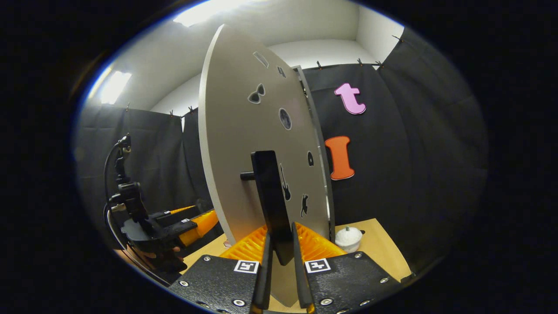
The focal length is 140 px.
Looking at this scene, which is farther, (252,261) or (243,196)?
(243,196)

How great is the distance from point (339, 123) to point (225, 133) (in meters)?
0.654

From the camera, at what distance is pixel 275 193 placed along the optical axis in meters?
0.125

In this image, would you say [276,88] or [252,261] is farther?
[276,88]

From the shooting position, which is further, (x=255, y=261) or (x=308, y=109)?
(x=308, y=109)

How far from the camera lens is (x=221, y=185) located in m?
0.108

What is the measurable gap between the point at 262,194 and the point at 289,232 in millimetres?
63

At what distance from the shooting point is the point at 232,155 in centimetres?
12.5

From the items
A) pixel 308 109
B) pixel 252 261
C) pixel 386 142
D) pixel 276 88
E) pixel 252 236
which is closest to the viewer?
pixel 252 261

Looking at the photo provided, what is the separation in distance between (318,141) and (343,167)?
36.0 cm

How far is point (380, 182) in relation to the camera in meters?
0.594

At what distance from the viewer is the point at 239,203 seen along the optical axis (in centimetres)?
11.9

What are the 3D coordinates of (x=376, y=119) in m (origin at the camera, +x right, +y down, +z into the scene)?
(0.506, -0.245, 0.577)

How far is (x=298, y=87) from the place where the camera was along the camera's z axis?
366 mm

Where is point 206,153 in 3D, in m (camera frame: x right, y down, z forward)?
(-0.060, -0.006, 0.103)

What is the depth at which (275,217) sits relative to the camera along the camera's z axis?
11.8 centimetres

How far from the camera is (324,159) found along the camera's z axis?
37.2 cm

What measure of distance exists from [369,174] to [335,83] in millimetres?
595

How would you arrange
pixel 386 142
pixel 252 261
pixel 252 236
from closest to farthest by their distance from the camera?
pixel 252 261 < pixel 252 236 < pixel 386 142

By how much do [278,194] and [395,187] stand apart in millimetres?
775

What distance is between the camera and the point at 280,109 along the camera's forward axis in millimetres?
225

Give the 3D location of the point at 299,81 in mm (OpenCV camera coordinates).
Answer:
(63, -295, 392)

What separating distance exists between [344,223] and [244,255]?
2.612ft
